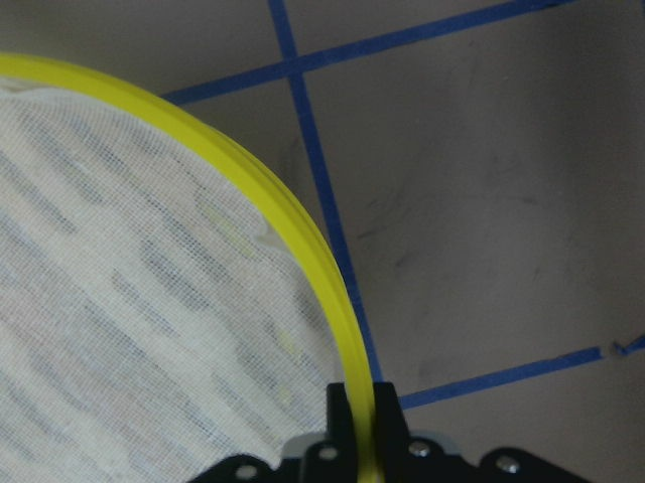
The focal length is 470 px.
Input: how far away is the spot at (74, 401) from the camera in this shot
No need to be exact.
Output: 169 millimetres.
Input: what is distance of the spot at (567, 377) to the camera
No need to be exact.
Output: 319 millimetres.
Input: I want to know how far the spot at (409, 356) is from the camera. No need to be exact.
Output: 317 millimetres.
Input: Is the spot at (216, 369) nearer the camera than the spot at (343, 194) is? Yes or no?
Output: Yes.
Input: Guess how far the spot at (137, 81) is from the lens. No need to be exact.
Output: 301 millimetres.
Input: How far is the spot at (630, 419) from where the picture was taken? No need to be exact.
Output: 322 millimetres.
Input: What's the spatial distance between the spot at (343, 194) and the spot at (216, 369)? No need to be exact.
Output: 169 millimetres.
